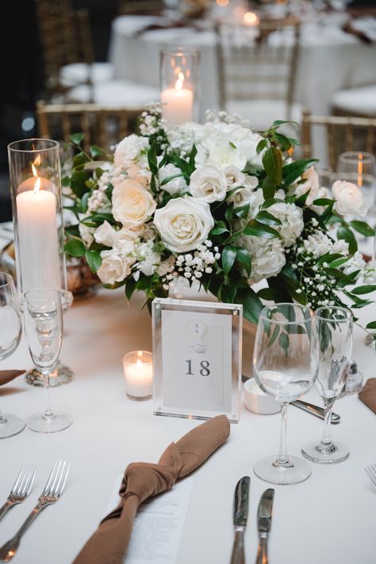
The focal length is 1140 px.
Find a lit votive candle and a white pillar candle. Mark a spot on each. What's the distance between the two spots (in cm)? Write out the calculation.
Lit votive candle: at (138, 374), depth: about 148.0 cm
White pillar candle: at (37, 237), depth: about 156.2 cm
Gap in the image plane: about 23.0 cm
Depth gap = 156.2 - 148.0 = 8.2 cm
Straight-line distance = sqrt(gap in the image plane^2 + depth gap^2) = sqrt(23.0^2 + 8.2^2) = 24.4 cm
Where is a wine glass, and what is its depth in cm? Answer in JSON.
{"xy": [285, 377], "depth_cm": 128.2}
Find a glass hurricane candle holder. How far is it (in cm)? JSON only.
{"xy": [39, 227], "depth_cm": 156.1}
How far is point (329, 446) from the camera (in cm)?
137.7
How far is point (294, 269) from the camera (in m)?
1.55
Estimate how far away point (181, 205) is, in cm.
147.4
